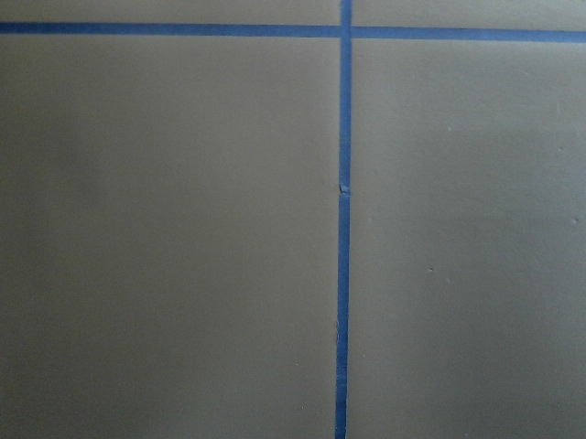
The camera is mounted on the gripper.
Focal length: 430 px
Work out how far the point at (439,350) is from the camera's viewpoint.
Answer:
Estimated at 38.1 centimetres.
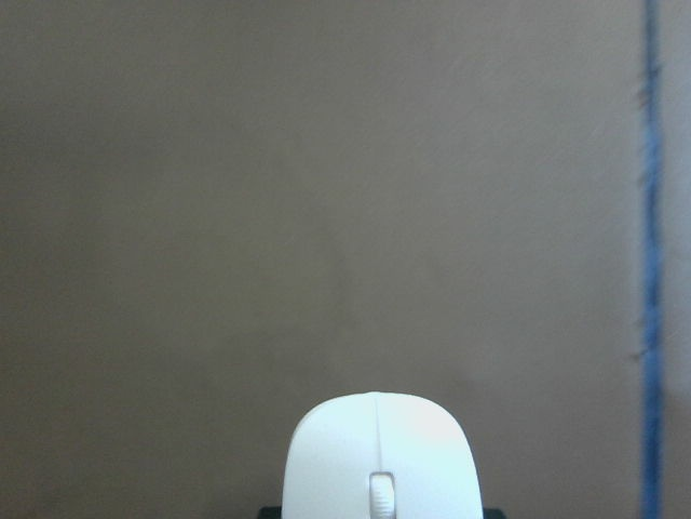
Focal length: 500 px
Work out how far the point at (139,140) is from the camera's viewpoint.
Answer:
Estimated at 22.2 centimetres.
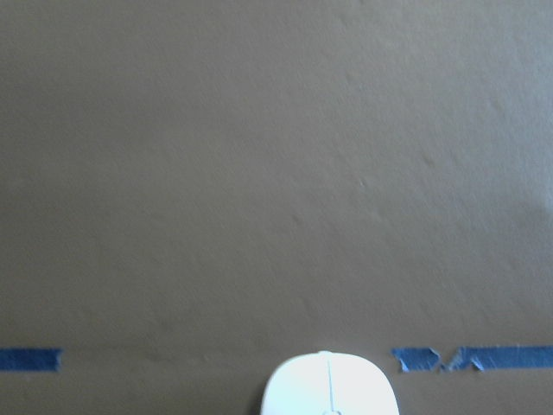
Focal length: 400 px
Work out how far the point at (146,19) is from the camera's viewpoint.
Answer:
Estimated at 18.5 centimetres.
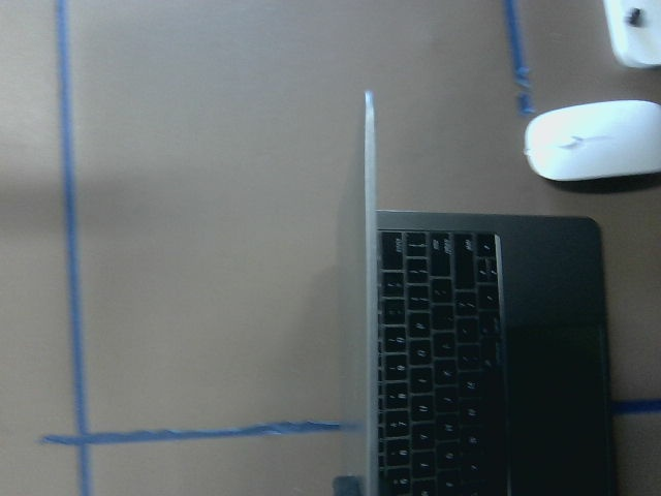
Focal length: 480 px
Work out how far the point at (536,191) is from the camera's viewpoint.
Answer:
Estimated at 38.7 centimetres.
